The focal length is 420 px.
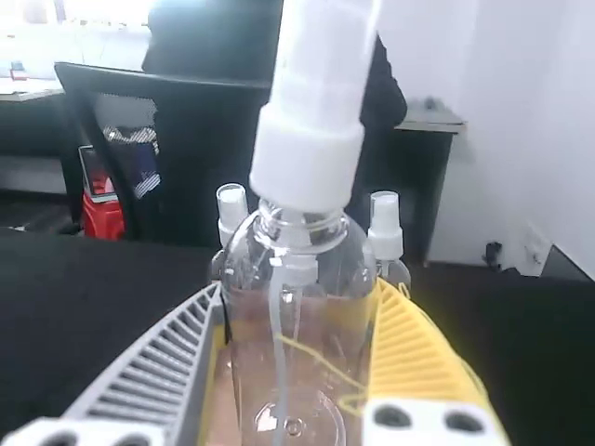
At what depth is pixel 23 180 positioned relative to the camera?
165.3 centimetres

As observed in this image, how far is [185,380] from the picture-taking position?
86mm

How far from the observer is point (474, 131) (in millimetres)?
1667

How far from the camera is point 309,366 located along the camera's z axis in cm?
10.7

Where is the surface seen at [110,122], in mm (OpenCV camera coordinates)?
(-274, -147, 663)

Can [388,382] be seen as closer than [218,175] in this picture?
Yes

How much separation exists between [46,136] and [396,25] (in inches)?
54.48

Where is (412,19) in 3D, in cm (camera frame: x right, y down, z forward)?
(48.4, -75.9, 163.3)

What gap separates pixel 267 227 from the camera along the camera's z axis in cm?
9.8

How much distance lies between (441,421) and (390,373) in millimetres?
18

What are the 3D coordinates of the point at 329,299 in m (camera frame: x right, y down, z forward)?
(0.010, 0.020, 0.100)

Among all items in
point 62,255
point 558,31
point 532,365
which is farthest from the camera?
point 558,31

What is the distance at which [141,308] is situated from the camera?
401mm

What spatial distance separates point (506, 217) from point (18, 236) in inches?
66.03

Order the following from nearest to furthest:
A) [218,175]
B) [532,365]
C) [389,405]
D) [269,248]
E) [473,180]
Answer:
[389,405] → [269,248] → [532,365] → [218,175] → [473,180]

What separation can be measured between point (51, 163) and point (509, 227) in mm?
1784

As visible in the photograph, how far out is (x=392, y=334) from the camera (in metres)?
0.10

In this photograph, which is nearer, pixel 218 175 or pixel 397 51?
pixel 218 175

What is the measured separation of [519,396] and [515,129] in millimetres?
1490

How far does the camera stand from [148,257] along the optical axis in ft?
1.61

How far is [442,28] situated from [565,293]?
55.83 inches

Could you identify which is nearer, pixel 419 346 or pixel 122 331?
pixel 419 346

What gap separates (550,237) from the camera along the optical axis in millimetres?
1414
